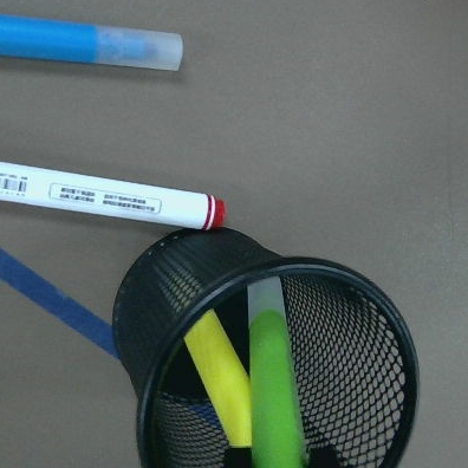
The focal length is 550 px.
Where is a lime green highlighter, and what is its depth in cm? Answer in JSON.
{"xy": [278, 447], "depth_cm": 14.8}
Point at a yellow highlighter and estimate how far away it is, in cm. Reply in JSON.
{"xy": [221, 370], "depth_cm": 19.1}
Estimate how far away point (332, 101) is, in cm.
26.4
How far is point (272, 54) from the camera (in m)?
0.252
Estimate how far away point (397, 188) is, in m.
0.279
